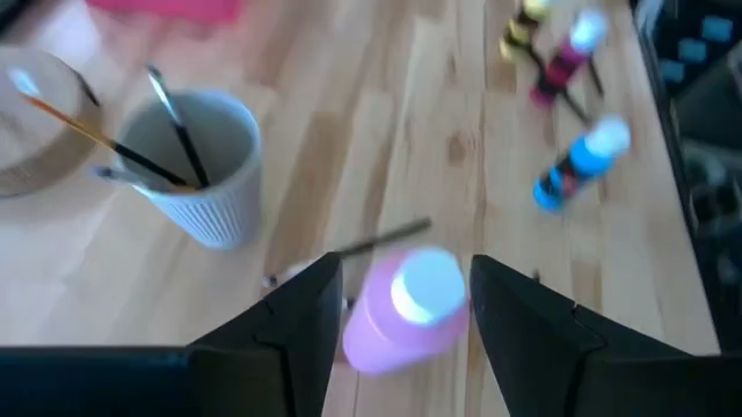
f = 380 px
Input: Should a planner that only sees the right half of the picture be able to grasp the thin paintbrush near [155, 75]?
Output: No.
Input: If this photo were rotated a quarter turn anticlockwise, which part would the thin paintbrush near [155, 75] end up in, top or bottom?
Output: Bottom.
